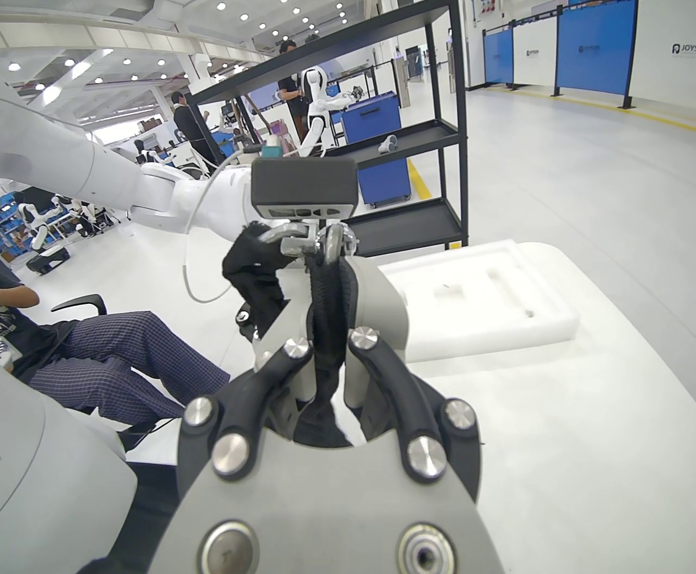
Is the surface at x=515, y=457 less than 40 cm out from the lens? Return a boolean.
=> true
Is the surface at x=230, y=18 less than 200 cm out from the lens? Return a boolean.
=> false
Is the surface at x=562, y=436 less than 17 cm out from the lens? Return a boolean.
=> false
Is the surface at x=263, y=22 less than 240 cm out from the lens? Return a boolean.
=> false
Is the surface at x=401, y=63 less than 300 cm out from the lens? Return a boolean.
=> false
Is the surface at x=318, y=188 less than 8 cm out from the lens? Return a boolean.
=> false
